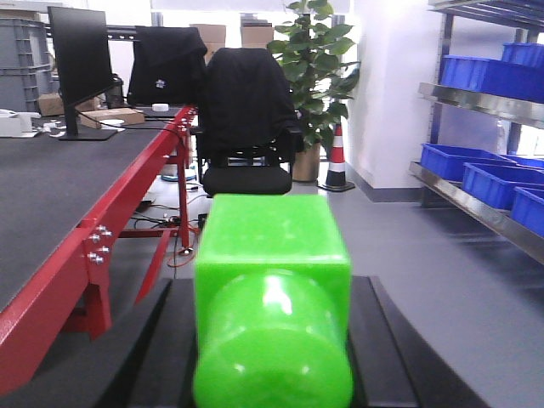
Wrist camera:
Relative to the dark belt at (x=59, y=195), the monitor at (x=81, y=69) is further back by 0.61 metres.
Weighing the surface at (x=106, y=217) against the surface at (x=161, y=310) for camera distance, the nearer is the surface at (x=161, y=310).
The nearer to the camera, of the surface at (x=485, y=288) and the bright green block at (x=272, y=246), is the bright green block at (x=272, y=246).
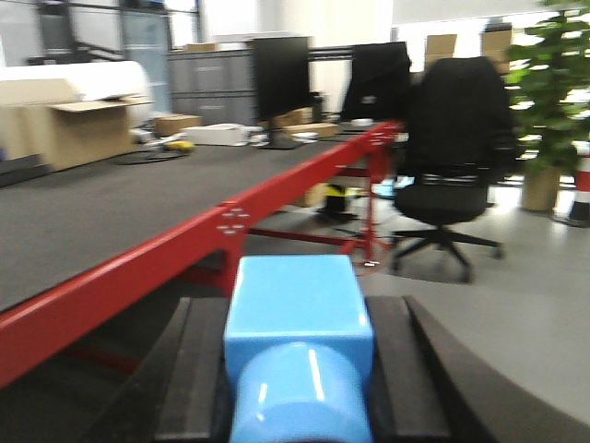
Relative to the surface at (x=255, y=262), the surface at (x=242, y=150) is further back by 1.60 metres.
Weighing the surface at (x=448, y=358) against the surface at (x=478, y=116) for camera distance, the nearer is the surface at (x=448, y=358).
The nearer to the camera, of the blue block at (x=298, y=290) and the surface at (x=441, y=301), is the blue block at (x=298, y=290).
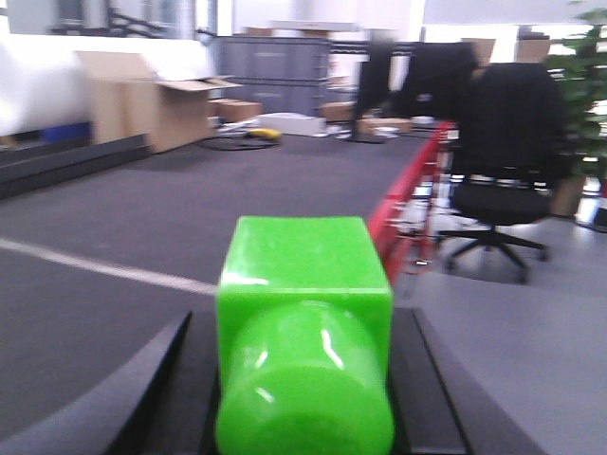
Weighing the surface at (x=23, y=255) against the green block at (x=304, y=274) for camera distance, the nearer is the green block at (x=304, y=274).
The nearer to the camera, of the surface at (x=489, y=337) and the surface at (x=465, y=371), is the surface at (x=465, y=371).
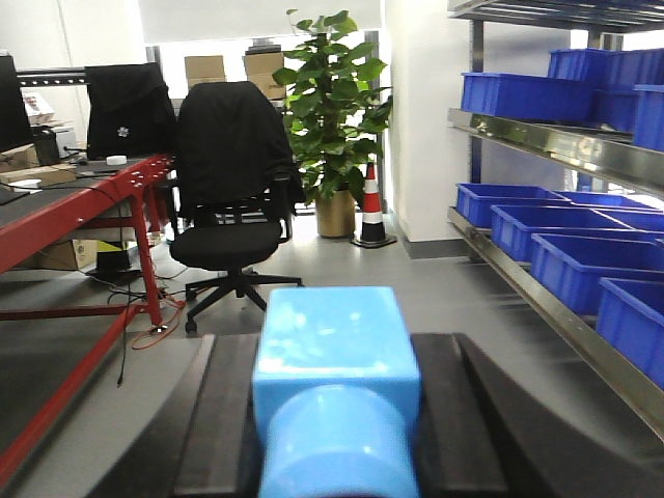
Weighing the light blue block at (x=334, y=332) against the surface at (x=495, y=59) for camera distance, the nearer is the light blue block at (x=334, y=332).
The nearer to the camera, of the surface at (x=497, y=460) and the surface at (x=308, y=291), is the surface at (x=497, y=460).
